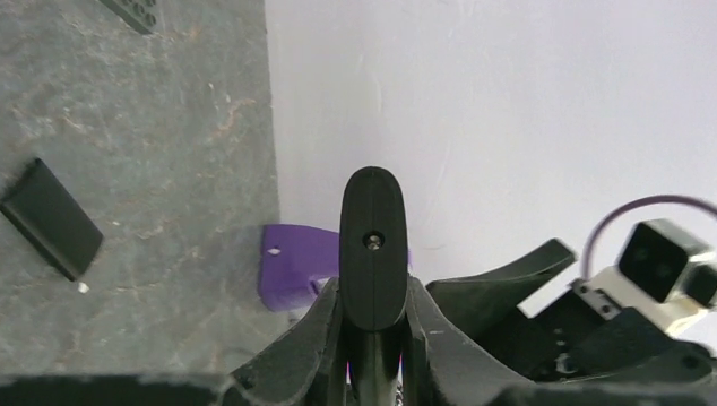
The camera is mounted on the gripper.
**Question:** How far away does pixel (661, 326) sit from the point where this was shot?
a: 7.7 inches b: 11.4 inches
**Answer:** b

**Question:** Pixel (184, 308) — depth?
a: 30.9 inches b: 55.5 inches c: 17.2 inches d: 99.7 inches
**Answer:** c

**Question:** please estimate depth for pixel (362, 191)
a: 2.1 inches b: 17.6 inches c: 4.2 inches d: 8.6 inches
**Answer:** c

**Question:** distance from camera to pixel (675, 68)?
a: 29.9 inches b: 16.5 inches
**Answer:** a

